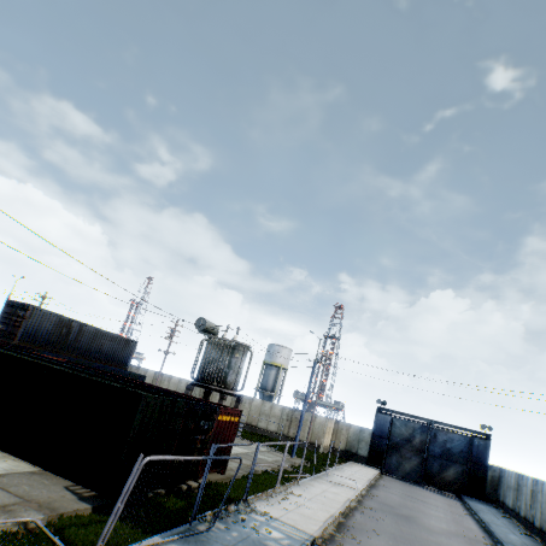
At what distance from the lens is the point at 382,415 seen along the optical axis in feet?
131

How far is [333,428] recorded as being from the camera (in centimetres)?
4089

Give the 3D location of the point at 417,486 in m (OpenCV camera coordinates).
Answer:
(13.47, 20.04, 33.86)

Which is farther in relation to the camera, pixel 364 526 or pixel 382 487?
pixel 382 487

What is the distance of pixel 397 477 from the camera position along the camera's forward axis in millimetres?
36243

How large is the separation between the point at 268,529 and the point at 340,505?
7.55 metres

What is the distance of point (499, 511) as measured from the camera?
2967 cm

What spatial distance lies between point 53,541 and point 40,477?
4057 mm

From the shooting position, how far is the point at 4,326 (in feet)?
94.6

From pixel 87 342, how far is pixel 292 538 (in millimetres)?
27843

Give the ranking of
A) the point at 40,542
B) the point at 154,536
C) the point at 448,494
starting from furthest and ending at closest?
the point at 448,494
the point at 154,536
the point at 40,542

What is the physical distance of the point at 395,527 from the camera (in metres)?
16.7

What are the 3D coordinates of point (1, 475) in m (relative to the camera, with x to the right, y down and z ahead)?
(-7.49, 5.71, 10.56)

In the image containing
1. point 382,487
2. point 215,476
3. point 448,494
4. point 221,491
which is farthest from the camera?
point 448,494

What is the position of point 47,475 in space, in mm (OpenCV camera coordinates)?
(-6793, 6232, 11476)

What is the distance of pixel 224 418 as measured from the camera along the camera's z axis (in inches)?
668

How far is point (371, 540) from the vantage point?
13.8 meters

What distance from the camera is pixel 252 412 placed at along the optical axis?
41211 mm

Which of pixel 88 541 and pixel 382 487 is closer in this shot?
pixel 88 541

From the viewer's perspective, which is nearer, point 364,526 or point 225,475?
point 364,526

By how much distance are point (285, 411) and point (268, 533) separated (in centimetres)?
2975

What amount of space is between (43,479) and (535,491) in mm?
28650

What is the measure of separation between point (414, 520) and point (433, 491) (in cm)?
1729
